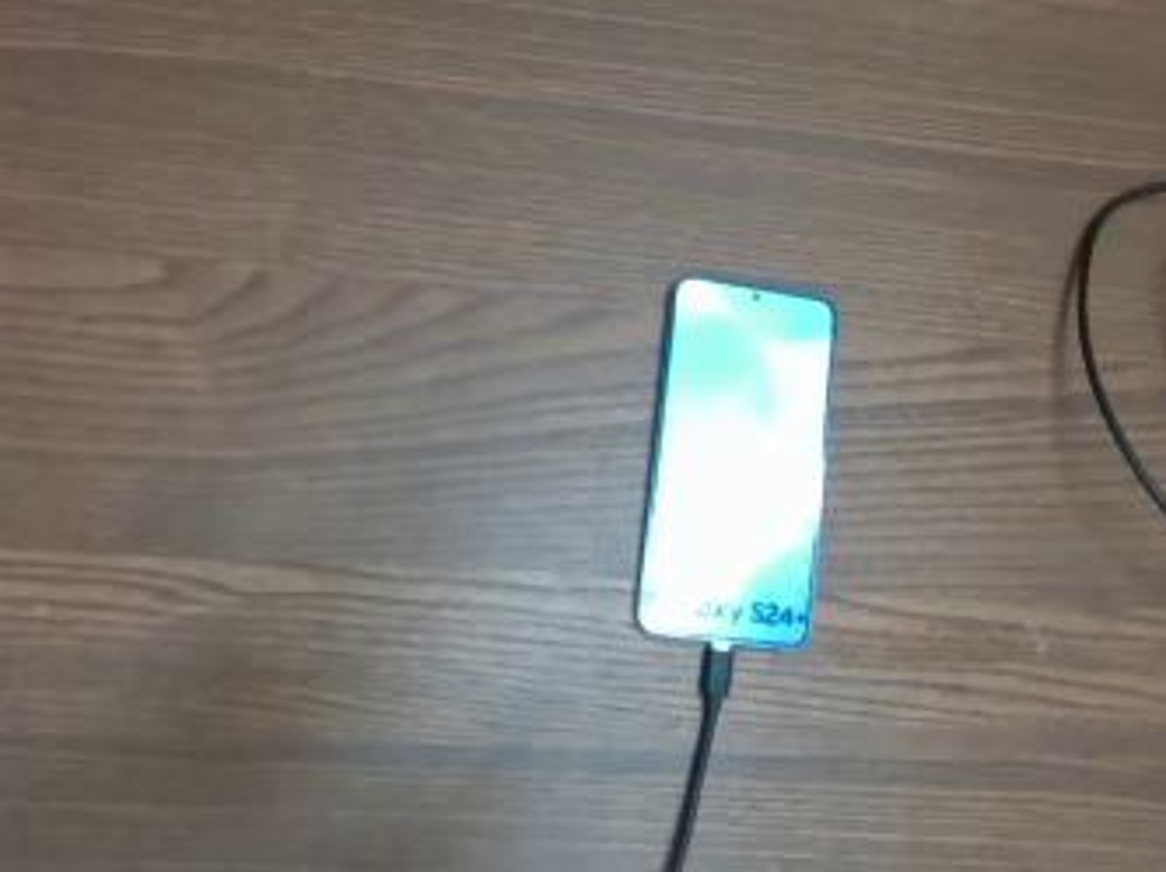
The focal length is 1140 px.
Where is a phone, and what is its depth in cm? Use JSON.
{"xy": [733, 513], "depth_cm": 48.9}
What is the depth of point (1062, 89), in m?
0.55
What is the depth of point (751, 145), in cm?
51.8
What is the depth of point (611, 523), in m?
0.49
